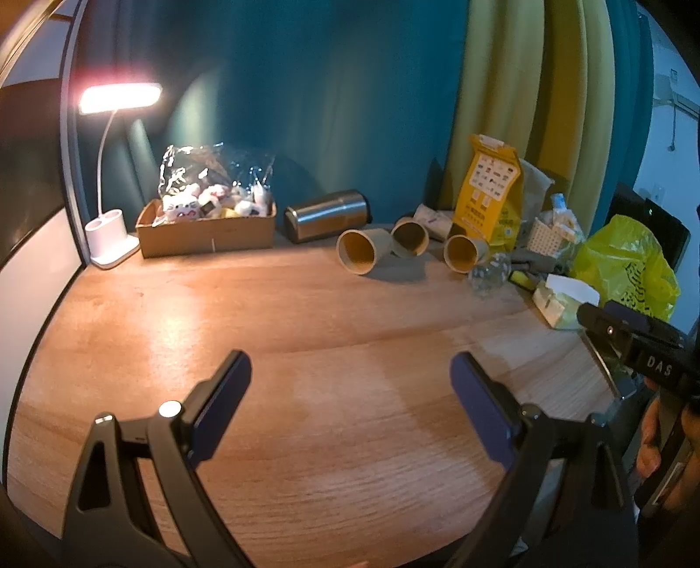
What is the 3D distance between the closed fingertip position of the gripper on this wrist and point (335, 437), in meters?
0.136

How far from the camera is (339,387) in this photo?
263 millimetres

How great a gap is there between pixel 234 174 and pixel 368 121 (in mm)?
292

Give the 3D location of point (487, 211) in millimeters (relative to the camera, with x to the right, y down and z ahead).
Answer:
(293, -154, 500)

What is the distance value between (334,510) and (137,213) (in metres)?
0.583

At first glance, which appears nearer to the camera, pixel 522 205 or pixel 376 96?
pixel 376 96

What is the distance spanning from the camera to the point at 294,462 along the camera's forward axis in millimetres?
190

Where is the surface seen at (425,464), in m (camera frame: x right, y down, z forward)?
(0.071, 0.166, 0.200)

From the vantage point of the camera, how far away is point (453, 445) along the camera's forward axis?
0.712 ft

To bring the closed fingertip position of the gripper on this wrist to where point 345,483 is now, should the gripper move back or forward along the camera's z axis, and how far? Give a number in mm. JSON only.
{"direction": "forward", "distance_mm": 51}

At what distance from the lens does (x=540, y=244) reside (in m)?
0.496

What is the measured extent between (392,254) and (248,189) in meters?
0.302

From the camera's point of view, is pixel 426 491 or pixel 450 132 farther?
pixel 450 132

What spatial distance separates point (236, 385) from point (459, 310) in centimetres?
36.8

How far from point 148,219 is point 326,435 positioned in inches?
18.88

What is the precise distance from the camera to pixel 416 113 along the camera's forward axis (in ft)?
1.649

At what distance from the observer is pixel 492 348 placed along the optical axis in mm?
333

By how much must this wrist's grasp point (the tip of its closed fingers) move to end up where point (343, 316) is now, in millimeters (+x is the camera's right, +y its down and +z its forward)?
(-6, 7, 223)

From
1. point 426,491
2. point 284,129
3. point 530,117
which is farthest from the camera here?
point 530,117

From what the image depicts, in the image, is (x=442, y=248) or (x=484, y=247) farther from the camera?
(x=442, y=248)

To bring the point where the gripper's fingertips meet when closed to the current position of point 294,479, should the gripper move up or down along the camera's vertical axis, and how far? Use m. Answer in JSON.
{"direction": "down", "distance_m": 0.127}

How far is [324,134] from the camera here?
1.601ft

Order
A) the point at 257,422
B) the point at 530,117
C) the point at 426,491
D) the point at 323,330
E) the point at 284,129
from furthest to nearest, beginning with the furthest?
the point at 530,117 → the point at 284,129 → the point at 323,330 → the point at 257,422 → the point at 426,491

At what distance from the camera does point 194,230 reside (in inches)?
15.38

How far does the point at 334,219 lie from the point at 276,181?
157 millimetres

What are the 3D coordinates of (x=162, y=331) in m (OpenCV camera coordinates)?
(-0.231, 0.058, 0.274)

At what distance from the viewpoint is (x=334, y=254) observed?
48.1 centimetres
